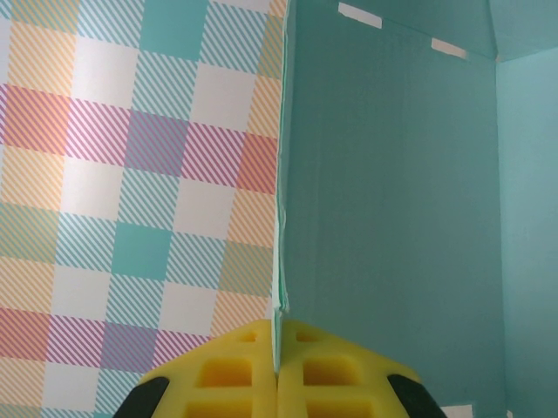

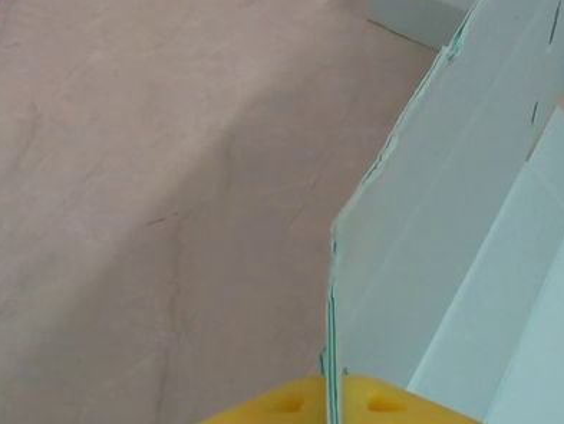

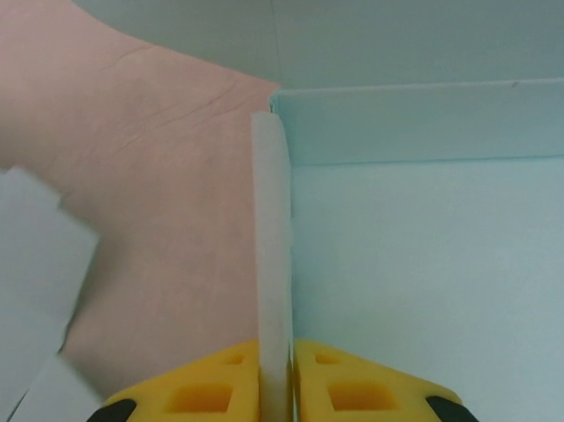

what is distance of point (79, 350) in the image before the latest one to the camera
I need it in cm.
It's 28.6 cm away.
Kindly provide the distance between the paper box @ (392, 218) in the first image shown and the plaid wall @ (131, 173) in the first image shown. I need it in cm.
Approximately 48.2 cm.
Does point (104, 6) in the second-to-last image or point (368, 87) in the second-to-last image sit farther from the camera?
That would be point (104, 6) in the second-to-last image.
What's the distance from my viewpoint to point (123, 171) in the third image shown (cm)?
Roughly 12.8 cm.
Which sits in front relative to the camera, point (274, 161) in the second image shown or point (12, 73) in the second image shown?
Point (274, 161) in the second image shown is nearer.
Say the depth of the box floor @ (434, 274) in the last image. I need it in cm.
Maybe 10.5 cm.
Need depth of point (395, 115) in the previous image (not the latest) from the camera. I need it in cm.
Somewhere near 33.2 cm.
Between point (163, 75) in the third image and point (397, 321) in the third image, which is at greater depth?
Point (163, 75) in the third image is more distant.
